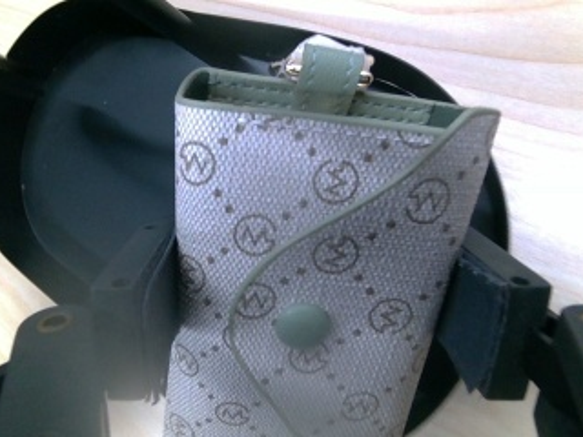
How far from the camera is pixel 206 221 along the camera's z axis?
0.072 m

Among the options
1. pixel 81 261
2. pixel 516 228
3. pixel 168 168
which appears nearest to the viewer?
pixel 516 228

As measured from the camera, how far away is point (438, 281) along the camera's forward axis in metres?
0.076

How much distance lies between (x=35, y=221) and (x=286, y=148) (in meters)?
0.245

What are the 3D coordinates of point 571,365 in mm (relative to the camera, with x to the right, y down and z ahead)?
(40, 21, 60)

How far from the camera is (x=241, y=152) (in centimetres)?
6.6

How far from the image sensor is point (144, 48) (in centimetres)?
21.9

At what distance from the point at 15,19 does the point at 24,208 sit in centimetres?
14.9

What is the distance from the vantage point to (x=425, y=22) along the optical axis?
161 millimetres

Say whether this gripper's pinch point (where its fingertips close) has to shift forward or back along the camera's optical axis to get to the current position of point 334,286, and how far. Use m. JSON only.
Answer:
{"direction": "back", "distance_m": 0.038}

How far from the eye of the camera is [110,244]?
0.215 meters

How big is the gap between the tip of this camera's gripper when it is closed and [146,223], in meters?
0.122

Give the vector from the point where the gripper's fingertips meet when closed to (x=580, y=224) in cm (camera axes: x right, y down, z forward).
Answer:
(9.3, -0.4, 2.2)

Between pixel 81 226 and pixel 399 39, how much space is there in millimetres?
196

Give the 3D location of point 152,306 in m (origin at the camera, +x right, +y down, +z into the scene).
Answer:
(-0.024, 0.015, 0.067)

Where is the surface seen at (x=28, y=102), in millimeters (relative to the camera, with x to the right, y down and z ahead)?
(-177, -78, 253)

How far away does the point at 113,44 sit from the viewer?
230mm

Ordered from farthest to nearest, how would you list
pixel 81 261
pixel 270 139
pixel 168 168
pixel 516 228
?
pixel 81 261
pixel 168 168
pixel 516 228
pixel 270 139

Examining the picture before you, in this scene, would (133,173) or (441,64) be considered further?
(133,173)

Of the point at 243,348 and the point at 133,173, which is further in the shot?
the point at 133,173

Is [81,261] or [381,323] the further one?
[81,261]

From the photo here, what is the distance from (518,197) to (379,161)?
0.099 m

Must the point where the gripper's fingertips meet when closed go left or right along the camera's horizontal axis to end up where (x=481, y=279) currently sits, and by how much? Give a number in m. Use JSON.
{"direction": "right", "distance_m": 0.033}

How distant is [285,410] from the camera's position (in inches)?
3.34

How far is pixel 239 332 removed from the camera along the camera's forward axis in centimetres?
7.8

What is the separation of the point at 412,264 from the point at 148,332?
4.8 cm

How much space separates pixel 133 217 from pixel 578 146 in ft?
0.643
